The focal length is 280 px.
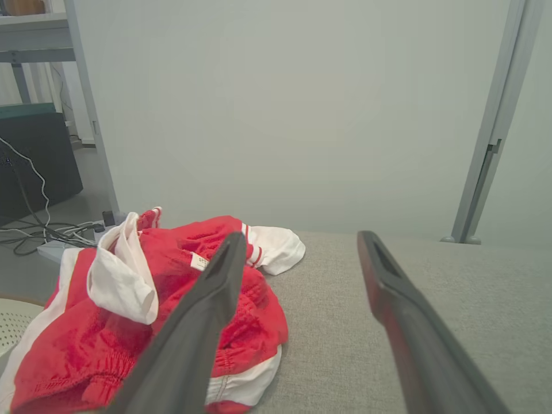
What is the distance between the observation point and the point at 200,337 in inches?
2.72

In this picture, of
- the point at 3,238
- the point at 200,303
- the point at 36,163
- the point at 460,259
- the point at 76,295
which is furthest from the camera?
the point at 36,163

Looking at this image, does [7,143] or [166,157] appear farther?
[7,143]

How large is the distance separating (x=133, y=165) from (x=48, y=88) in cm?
264.0

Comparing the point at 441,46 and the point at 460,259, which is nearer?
the point at 460,259

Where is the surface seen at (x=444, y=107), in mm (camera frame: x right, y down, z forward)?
(376, -223, 598)

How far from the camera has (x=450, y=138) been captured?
2.020 feet

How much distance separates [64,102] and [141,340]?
3403mm

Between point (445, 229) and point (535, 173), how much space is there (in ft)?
0.798

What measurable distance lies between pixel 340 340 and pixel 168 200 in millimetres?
699

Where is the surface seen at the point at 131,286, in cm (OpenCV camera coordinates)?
(-9.6, 5.3, 19.6)

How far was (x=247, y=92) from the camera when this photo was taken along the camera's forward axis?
26.75 inches

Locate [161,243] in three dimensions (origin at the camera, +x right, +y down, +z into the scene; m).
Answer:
(-0.091, 0.030, 0.237)

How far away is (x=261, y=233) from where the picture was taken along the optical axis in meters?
0.419

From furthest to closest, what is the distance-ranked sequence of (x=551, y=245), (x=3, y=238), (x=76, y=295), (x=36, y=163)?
(x=36, y=163) → (x=3, y=238) → (x=551, y=245) → (x=76, y=295)

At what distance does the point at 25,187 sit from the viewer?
1443 millimetres

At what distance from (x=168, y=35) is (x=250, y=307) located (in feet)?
2.217

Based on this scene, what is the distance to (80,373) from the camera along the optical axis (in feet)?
0.698

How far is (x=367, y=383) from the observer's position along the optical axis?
209mm

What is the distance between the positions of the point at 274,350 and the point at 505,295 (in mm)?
278

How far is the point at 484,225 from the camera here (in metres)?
0.681

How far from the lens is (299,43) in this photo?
2.027ft

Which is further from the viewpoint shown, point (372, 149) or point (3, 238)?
point (3, 238)
